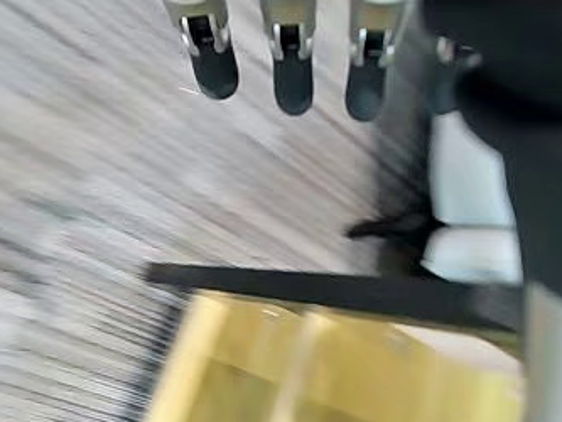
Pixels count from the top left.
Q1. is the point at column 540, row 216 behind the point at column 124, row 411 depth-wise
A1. no

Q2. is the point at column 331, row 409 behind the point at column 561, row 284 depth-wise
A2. yes

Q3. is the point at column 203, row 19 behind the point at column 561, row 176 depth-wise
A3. yes

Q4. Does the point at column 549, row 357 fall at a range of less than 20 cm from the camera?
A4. yes

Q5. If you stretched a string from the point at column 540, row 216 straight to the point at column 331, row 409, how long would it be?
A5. approximately 32.7 cm

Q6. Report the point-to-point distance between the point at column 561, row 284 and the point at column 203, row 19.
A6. approximately 12.0 cm

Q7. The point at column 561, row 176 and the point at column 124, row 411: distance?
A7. approximately 59.0 cm

